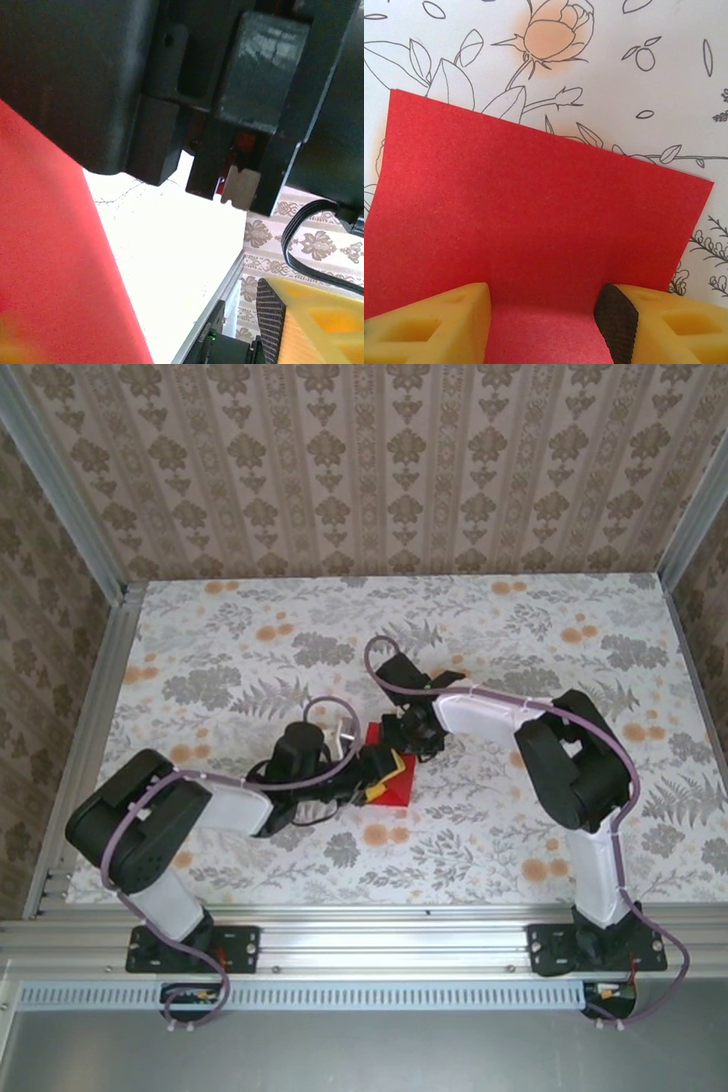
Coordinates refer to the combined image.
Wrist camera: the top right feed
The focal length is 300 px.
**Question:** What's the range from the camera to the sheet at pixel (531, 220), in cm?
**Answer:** Depth: 8.7 cm.

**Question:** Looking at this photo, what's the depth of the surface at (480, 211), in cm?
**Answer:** About 8.9 cm from the camera.

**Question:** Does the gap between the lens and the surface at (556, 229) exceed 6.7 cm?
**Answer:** Yes

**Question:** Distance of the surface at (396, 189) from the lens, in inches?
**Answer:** 3.7 in.

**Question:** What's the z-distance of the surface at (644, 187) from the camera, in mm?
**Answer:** Close to 80 mm.

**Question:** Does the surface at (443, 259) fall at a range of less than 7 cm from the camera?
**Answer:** No

